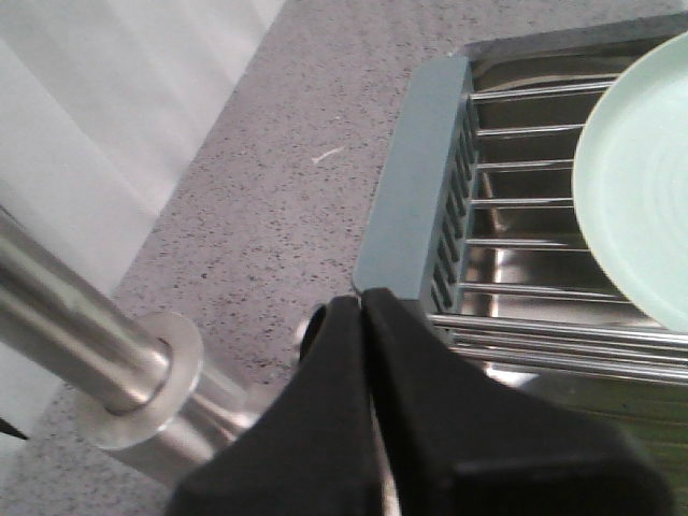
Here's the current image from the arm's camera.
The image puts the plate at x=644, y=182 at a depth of 28.6 cm.
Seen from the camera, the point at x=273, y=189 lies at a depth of 35.8 cm.
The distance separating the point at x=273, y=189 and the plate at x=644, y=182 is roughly 22.0 cm.
